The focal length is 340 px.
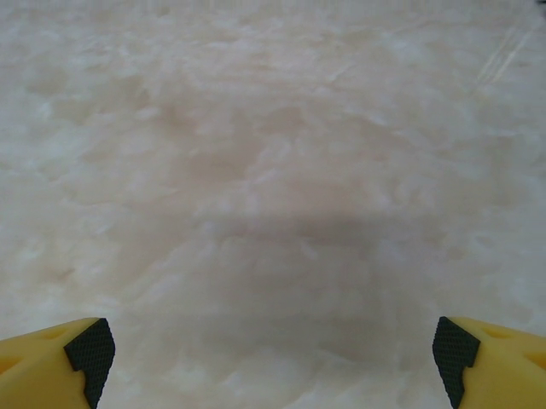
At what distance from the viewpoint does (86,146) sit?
0.242m

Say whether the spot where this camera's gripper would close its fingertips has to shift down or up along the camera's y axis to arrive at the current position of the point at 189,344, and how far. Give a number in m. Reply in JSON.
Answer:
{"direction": "down", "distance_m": 0.038}

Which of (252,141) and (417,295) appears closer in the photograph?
(417,295)

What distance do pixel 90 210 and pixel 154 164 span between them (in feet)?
0.171

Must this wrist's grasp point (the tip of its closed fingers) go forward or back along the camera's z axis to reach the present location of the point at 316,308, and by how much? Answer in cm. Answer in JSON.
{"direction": "forward", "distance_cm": 9.7}

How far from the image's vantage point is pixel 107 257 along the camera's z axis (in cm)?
20.3

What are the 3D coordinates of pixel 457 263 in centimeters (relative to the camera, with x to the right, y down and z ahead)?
(11.4, 3.4, 20.6)

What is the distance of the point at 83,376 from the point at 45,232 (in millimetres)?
164

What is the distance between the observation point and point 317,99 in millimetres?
268

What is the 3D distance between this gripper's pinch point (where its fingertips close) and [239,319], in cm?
10.0

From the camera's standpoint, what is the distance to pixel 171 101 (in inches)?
10.37

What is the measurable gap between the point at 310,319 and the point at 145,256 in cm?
10.5

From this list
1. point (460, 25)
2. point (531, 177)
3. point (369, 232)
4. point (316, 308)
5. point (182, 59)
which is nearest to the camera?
point (316, 308)

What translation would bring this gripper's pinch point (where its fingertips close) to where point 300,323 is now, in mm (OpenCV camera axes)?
(15, 29, 93)

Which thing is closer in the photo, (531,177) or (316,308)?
(316,308)

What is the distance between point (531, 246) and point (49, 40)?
0.413 metres

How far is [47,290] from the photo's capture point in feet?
0.631

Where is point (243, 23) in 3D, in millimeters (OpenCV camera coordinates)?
(-28, -174, 313)

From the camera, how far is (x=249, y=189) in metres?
0.228

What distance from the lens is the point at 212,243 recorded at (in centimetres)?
20.9

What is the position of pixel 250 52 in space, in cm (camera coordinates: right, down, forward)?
(-2.0, -13.7, 29.4)

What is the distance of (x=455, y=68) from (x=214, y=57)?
210mm

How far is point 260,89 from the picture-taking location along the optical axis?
0.272 m

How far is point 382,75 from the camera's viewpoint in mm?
284

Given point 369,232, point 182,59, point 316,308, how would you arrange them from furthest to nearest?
point 182,59
point 369,232
point 316,308

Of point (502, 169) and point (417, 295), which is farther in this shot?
point (502, 169)

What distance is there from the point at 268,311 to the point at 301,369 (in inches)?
1.37
